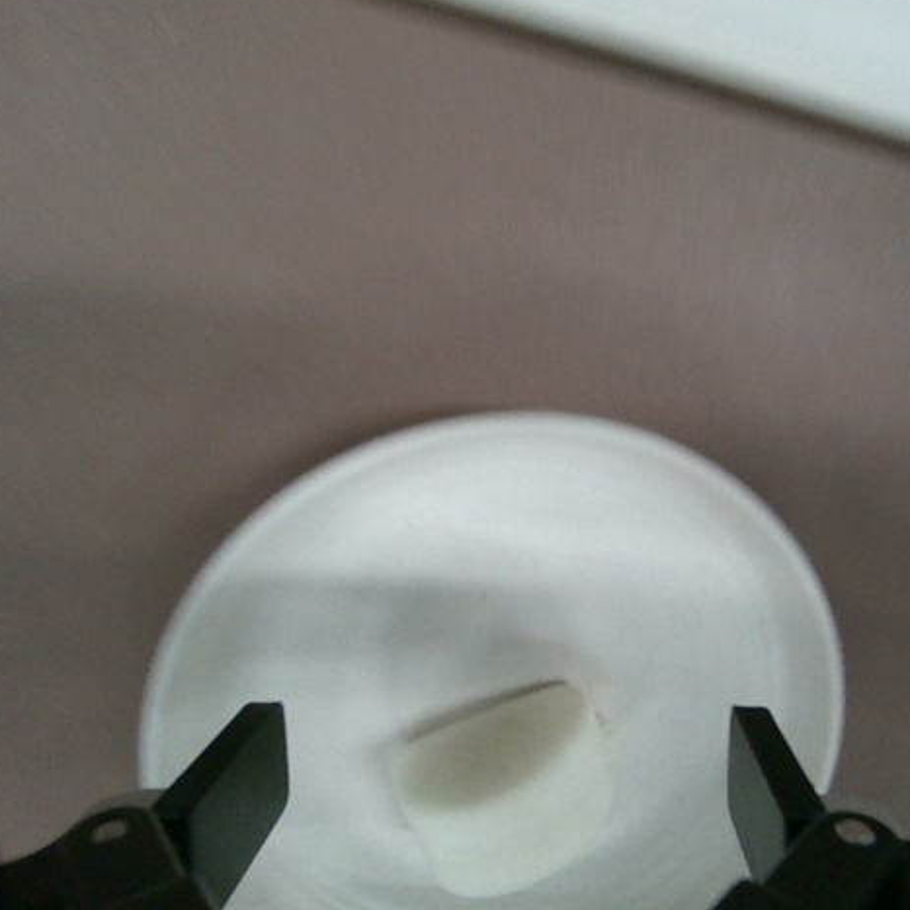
<question>Determine whether the gripper is lined up with the bun at pixel x=504, y=785 to a tolerance of 0.8in.</question>
<answer>No.</answer>
<question>Going 3in along the direction the fingers point: short of the plate at pixel x=317, y=555 still?</question>
<answer>No.</answer>
<question>Does the end effector need a leftward or rightward shift to align with the plate at pixel x=317, y=555? Use a full sentence.</question>
<answer>To line up with the plate at pixel x=317, y=555, the gripper must shift left.</answer>
<question>In the direction the gripper is pointing, how far off is the bun at pixel x=504, y=785? Use a full sentence.</question>
<answer>Along the tool axis, the bun at pixel x=504, y=785 sits beyond the tool tip by 1.7in.</answer>
<question>Along the hand's up/down axis, how far is the plate at pixel x=317, y=555 from the gripper's pointing line? Use a full sentence.</question>
<answer>Viewed through the wrist-mounted camera, the plate at pixel x=317, y=555 is displaced vertically from the gripper's boresight by 1.4in up.</answer>
